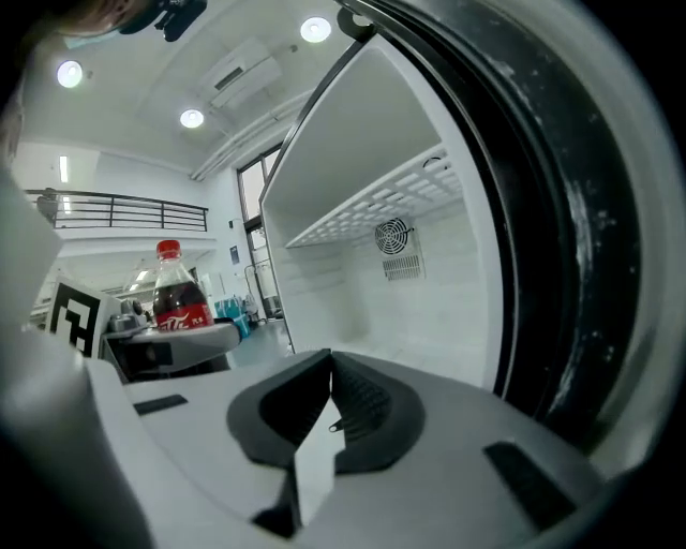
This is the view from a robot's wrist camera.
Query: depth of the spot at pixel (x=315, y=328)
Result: 15.7in
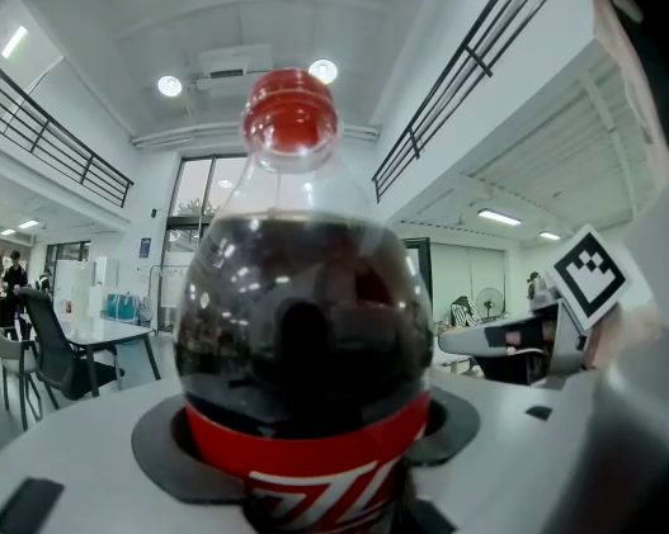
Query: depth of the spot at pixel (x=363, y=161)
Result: 150.6in
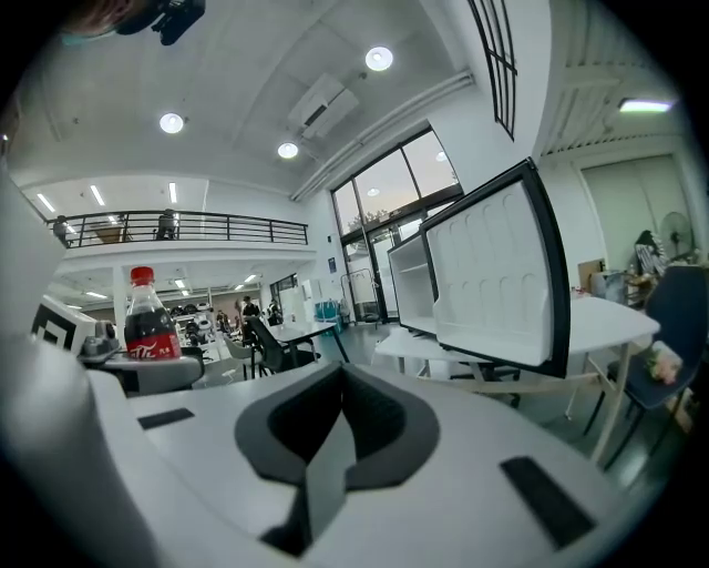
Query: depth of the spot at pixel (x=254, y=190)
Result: 158.7in
